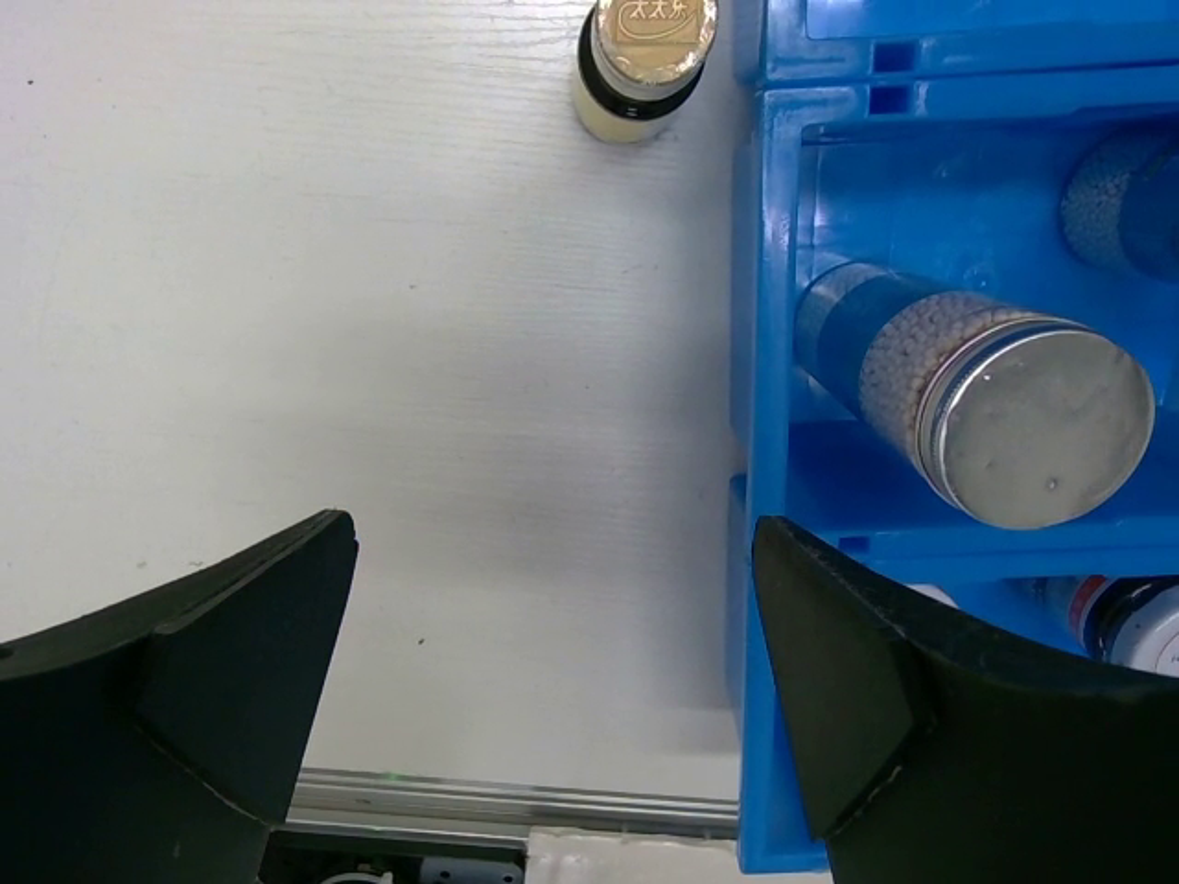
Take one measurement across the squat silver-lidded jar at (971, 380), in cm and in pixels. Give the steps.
Physical span ~ 5.9 cm
Opposite edges: (938, 490), (996, 300)
Span in pixels = sqrt((996 - 938)**2 + (490 - 300)**2) = 199 px
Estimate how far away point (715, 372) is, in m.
0.344
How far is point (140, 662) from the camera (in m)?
0.080
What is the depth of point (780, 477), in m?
0.242
